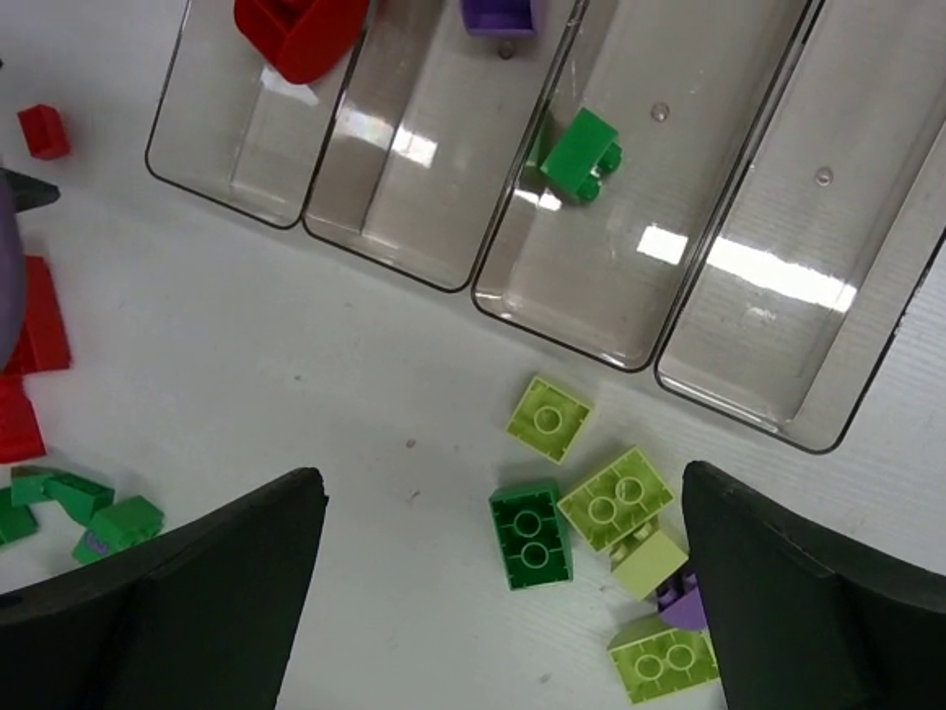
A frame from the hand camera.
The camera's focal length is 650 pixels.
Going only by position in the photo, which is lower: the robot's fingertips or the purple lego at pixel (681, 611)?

the purple lego at pixel (681, 611)

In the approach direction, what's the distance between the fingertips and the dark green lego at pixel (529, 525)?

7.2 centimeters

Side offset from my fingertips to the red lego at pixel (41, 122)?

24.7 centimeters left

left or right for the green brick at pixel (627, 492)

right

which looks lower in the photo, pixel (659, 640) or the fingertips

pixel (659, 640)

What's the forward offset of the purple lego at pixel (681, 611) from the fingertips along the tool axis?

3.1 centimeters

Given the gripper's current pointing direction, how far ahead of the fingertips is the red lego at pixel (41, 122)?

24.5 centimeters

